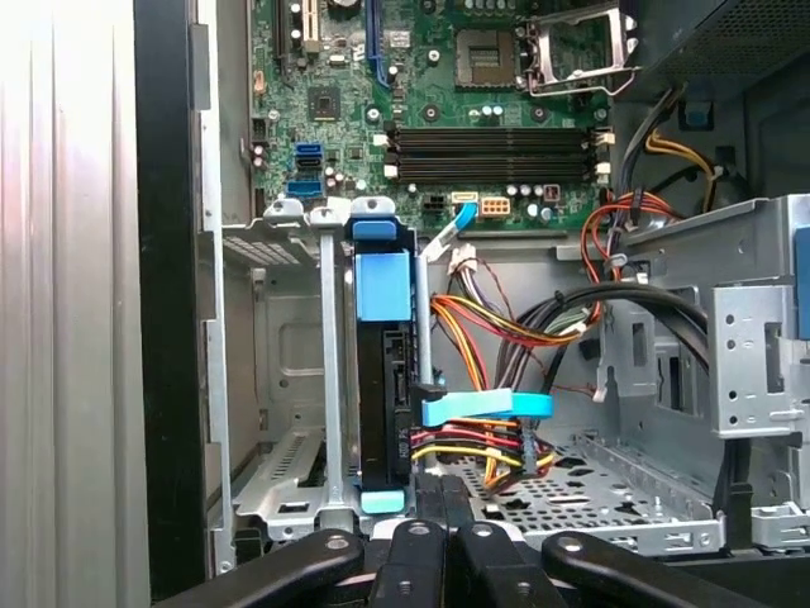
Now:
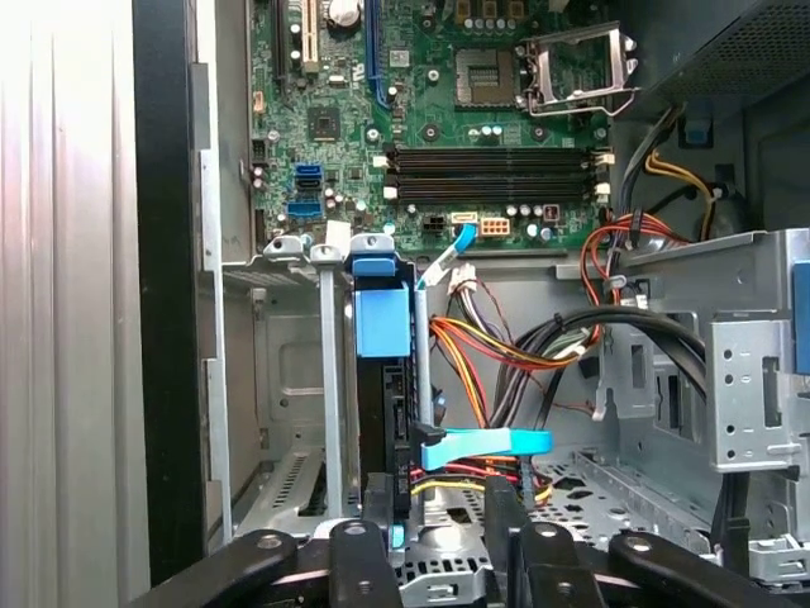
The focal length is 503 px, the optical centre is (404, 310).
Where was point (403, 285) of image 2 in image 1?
[403, 250]
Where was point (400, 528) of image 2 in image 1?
[400, 494]
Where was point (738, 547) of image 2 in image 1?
[741, 513]
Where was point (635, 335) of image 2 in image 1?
[636, 313]
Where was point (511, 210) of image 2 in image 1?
[512, 190]
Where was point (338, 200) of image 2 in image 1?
[338, 179]
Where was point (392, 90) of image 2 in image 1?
[393, 70]
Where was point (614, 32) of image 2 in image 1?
[614, 11]
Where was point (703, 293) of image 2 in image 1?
[704, 267]
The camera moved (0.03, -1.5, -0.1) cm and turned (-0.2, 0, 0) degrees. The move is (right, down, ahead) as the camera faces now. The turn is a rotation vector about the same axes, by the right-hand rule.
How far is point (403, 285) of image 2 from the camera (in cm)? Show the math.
In image 1: (403, 250)
Lens distortion: small
With the camera's turn undone = (403, 250) rotated by (0.2, 0, 0) degrees = (403, 248)
Parallax in y = 248 − 285 = -37 px
Pixels from centre = 248 − 310 = -62 px
Depth = (focal length × move down − pixels from centre × move ahead) / parallax = (503 × (-1.5) − (-62) × (-0.1)) / (-37) = (-754.5 − 6.2) / (-37) = -760.7 / (-37) = 20.6 cm
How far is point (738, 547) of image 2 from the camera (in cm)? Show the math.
In image 1: (741, 513)
Lens distortion: small
With the camera's turn undone = (741, 513) rotated by (0.2, 0, 0) degrees = (741, 511)
Parallax in y = 511 − 547 = -36 px
Pixels from centre = 511 − 310 = 201 px
Depth = (focal length × move down − pixels from centre × move ahead) / parallax = (503 × (-1.5) − 201 × (-0.1)) / (-36) = (-754.5 − (-20.1)) / (-36) = -734.4 / (-36) = 20.4 cm
